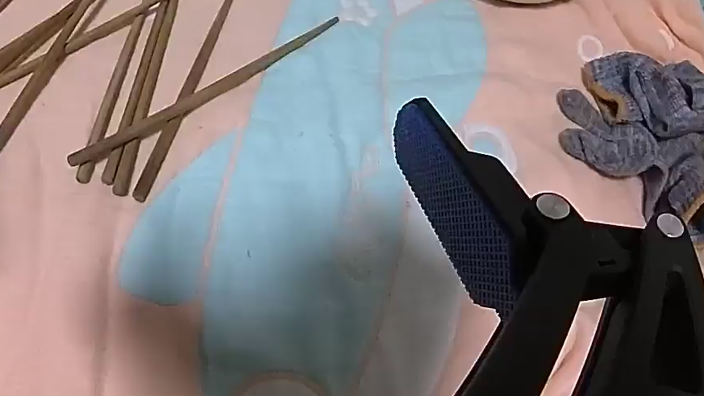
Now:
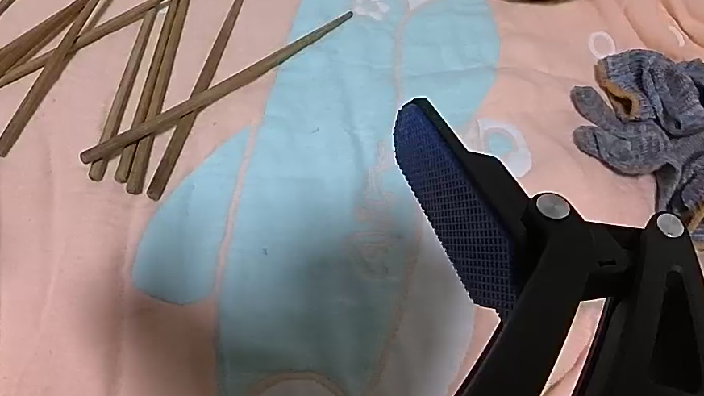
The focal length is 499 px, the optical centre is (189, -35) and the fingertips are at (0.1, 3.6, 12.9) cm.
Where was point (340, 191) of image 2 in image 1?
[325, 195]
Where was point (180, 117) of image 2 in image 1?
[167, 120]
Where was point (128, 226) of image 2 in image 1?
[115, 227]
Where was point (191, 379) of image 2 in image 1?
[176, 378]
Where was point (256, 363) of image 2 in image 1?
[240, 363]
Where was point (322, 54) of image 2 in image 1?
[310, 58]
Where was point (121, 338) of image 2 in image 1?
[107, 337]
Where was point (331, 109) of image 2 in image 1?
[317, 113]
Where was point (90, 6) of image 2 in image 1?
[80, 11]
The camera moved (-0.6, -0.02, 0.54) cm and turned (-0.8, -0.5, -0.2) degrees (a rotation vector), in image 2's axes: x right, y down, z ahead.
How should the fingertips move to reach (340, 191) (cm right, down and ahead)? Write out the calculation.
Same point in image 1: (325, 195)
Lens distortion: too large to triangulate
Estimated depth: about 24.7 cm
Right of the camera: about 8.4 cm
Down from the camera: about 12.6 cm
From the fingertips = (right, down, depth) - fingertips = (8.4, 12.6, 24.7) - (0.1, 3.6, 12.9) = (8.3, 9.0, 11.8) cm
Between the fingers? no
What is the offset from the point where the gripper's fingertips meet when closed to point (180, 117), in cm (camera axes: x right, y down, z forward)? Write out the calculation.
Same point in image 1: (167, 120)
Lens distortion: small
Without the rotation = (167, 120) rotated by (0.8, 0.5, 0.2) degrees = (171, 112)
Parallax in x = 171 - 180 = -9 px, too small to triangulate
Estimated depth: about 29.8 cm
Right of the camera: about -0.5 cm
Down from the camera: about 9.4 cm
From the fingertips = (right, down, depth) - fingertips = (-0.5, 9.4, 29.8) - (0.1, 3.6, 12.9) = (-0.6, 5.8, 16.9) cm
Between the fingers? no
